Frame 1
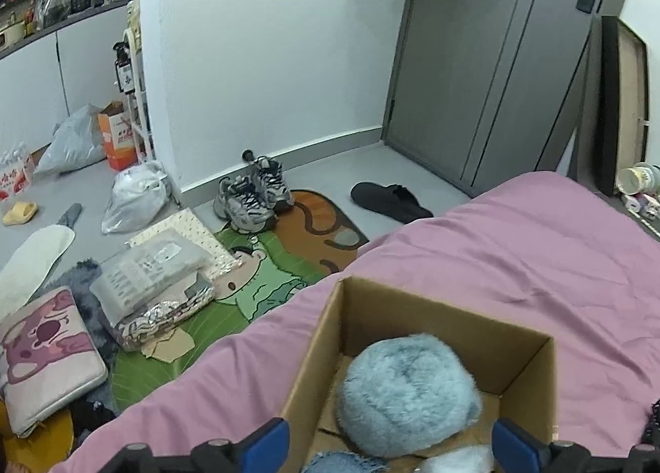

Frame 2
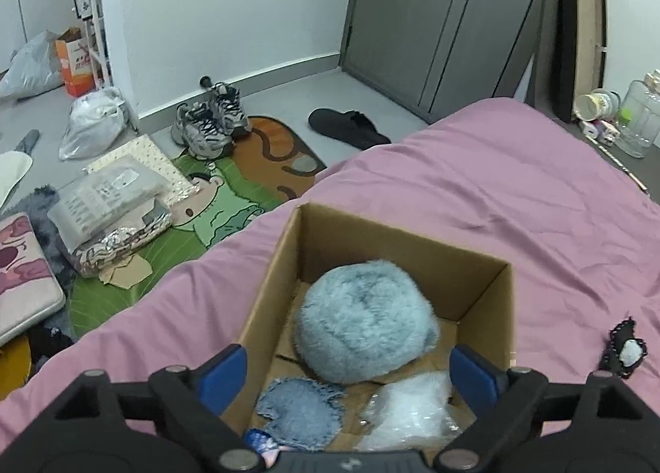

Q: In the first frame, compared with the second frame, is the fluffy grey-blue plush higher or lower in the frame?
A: lower
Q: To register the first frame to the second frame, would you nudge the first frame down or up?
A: up
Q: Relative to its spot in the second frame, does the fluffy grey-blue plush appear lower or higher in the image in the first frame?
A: lower
